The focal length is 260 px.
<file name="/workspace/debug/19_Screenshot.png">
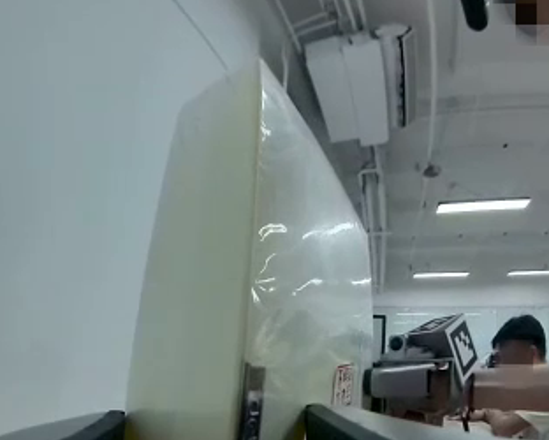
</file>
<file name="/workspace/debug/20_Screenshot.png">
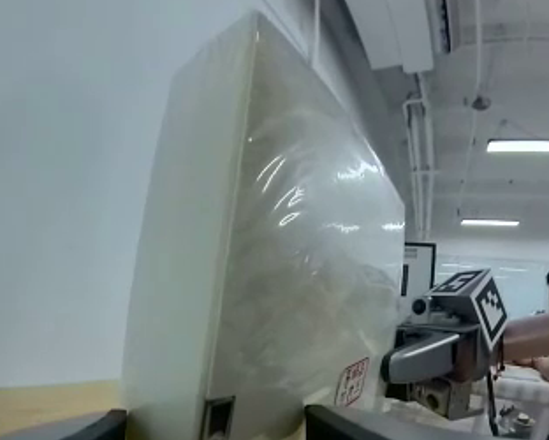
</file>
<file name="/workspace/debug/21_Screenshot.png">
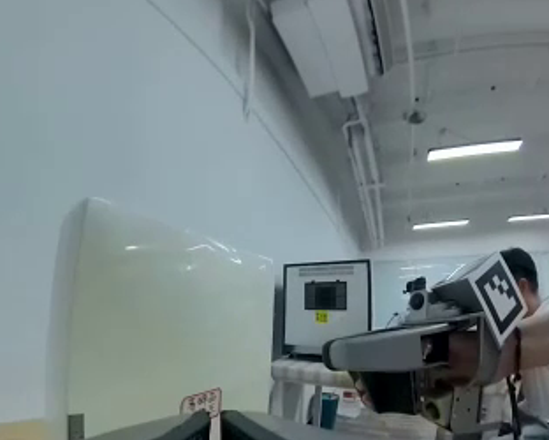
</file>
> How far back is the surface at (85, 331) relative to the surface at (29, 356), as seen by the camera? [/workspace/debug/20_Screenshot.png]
About 9.1 cm.
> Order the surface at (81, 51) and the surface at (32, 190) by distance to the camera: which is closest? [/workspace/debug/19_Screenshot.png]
The closer one is the surface at (32, 190).
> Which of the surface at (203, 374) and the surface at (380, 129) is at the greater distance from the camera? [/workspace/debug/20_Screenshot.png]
Looks like the surface at (380, 129).
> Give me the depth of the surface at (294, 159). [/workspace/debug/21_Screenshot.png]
Close to 204.1 cm.
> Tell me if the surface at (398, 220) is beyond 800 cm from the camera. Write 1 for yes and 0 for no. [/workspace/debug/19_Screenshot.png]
0
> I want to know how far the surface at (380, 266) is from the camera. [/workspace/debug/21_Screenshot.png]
523.7 cm from the camera.
